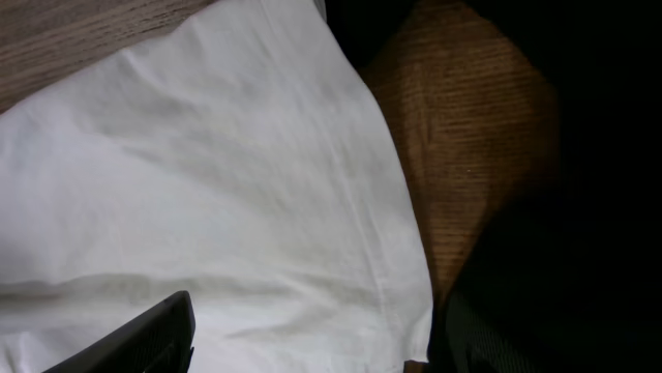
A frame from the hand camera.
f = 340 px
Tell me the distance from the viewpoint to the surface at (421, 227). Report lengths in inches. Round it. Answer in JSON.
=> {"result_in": 6}
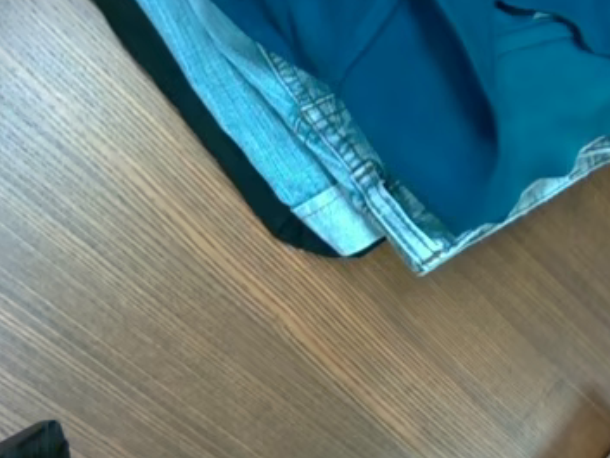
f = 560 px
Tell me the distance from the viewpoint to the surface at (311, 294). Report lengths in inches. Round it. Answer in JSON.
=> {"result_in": 12}
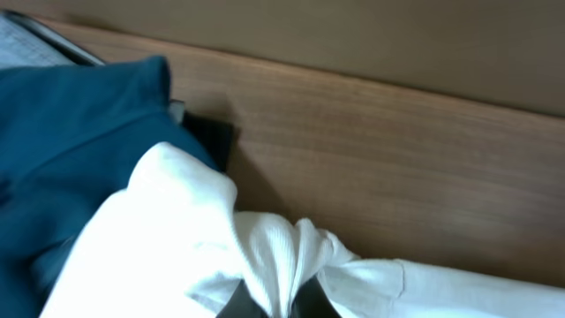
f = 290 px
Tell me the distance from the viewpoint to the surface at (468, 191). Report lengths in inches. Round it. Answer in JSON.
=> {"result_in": 13}
